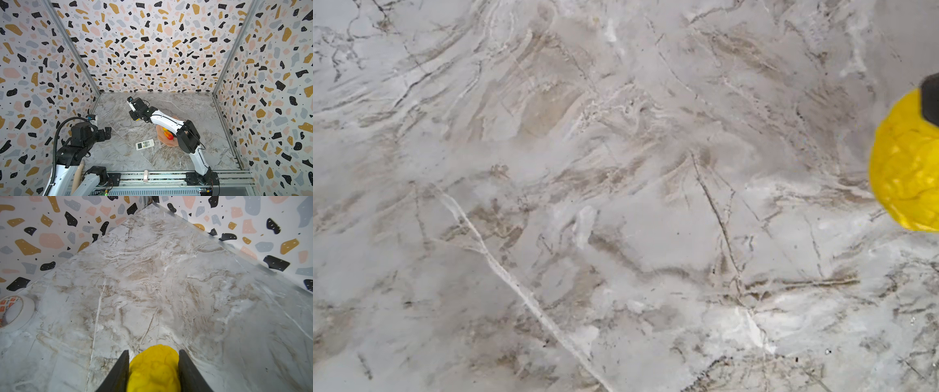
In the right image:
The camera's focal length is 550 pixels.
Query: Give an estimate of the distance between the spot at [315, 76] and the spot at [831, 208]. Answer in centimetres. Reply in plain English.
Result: Approximately 38.8 cm.
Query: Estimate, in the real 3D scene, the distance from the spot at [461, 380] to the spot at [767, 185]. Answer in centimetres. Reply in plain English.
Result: My estimate is 24.4 cm.
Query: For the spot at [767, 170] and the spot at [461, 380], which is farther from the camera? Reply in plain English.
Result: It would be the spot at [767, 170].
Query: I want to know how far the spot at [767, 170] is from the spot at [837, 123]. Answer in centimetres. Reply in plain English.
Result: About 7.3 cm, straight-line.
